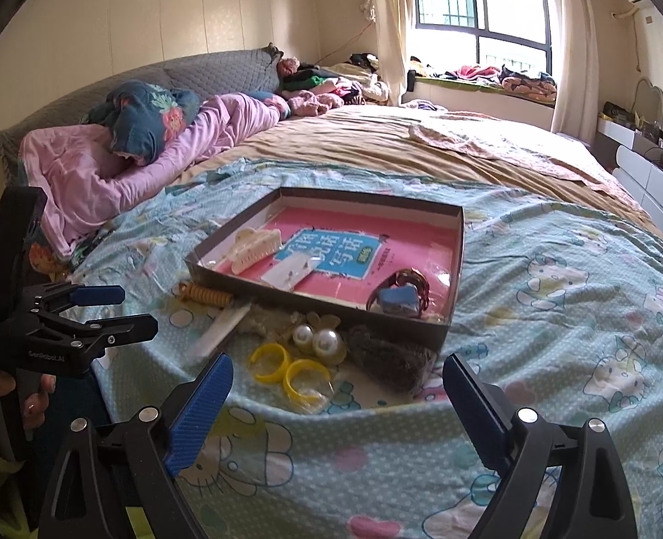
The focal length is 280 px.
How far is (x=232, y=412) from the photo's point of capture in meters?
0.178

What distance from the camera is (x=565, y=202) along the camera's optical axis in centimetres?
42.7

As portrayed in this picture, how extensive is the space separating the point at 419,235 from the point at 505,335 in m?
0.188

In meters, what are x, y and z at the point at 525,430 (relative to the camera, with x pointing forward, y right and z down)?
(0.055, 0.055, 0.045)

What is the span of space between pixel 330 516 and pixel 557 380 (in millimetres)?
209

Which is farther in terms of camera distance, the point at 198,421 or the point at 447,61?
the point at 447,61

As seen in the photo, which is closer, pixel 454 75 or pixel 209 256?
pixel 209 256

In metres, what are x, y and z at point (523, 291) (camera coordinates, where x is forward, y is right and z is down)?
(0.257, 0.212, 0.022)

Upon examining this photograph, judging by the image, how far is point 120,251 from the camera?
42.0 centimetres

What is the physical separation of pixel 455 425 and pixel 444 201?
0.379 m

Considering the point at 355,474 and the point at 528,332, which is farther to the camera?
the point at 528,332

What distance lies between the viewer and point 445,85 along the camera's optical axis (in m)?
2.182

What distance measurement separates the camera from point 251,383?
8.39 inches

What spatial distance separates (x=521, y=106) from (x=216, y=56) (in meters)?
2.638

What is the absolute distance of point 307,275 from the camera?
1.051ft

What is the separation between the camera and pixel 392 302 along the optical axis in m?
0.223

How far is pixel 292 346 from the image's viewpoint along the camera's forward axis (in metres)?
0.231

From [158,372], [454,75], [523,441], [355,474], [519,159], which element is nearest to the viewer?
[523,441]

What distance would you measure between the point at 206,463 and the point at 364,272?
0.251 m

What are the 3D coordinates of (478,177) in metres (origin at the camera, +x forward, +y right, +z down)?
(0.538, 0.324, -0.209)

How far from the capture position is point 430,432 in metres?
0.163

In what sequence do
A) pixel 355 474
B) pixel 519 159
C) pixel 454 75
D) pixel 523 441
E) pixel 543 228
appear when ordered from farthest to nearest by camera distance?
1. pixel 454 75
2. pixel 519 159
3. pixel 543 228
4. pixel 355 474
5. pixel 523 441

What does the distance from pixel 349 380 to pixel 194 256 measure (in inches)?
9.67
